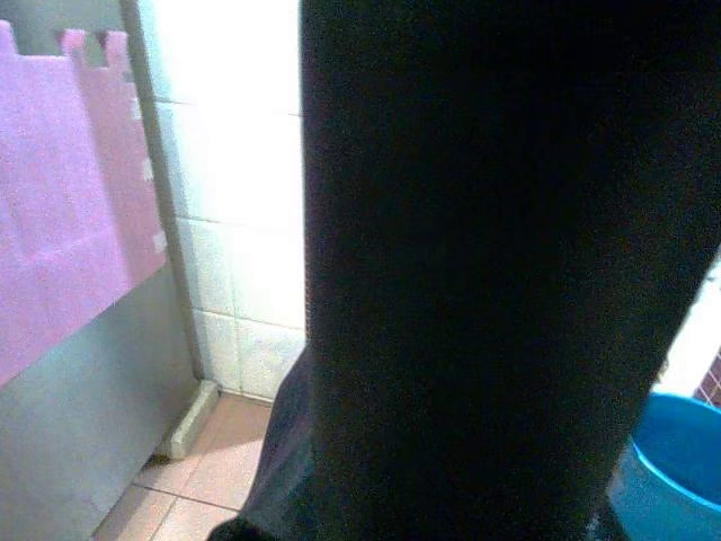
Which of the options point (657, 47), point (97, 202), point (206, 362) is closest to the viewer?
point (657, 47)

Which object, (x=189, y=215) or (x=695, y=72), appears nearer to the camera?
(x=695, y=72)

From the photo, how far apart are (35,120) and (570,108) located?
726 millimetres

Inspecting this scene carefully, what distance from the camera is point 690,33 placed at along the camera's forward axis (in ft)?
0.17

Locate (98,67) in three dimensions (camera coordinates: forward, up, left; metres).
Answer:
(0.695, 0.295, 0.399)

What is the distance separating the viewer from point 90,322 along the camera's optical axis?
2.381 feet

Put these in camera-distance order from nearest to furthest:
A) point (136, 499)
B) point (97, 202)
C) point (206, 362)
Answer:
point (97, 202), point (136, 499), point (206, 362)

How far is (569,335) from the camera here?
60 millimetres

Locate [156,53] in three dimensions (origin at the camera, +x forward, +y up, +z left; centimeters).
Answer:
(86.0, 39.1, 38.5)

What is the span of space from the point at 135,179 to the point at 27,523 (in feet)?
1.79

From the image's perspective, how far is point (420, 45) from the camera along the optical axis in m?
0.06

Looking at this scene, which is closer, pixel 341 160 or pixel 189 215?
pixel 341 160

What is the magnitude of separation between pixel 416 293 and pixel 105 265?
0.81 metres

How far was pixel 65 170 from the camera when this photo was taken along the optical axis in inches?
25.65

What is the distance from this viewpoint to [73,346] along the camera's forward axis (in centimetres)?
69.7

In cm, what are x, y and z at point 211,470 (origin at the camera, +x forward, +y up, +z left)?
(100.5, -46.3, 33.0)

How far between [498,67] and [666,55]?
1.9 cm

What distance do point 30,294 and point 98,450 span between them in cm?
32.3

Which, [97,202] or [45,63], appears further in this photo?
[97,202]

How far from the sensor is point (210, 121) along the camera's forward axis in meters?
0.89

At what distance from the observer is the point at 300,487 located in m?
0.08

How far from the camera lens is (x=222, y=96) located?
86.1 cm

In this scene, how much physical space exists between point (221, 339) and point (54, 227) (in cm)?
55.7
